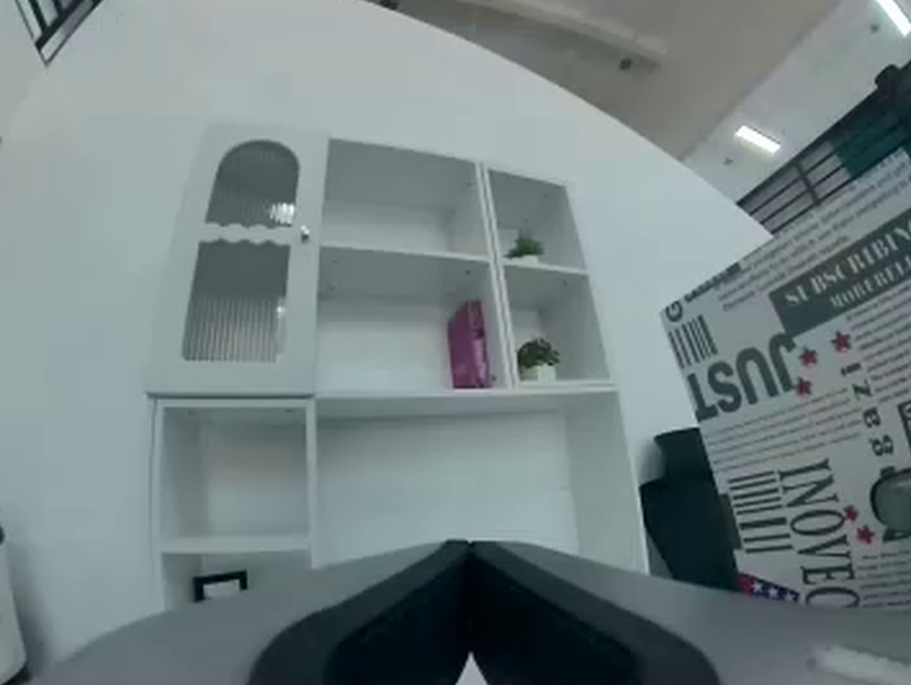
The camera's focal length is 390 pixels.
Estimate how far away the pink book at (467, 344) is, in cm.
96.5
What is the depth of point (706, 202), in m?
1.787
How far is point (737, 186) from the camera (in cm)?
452.6
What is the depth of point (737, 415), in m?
0.198
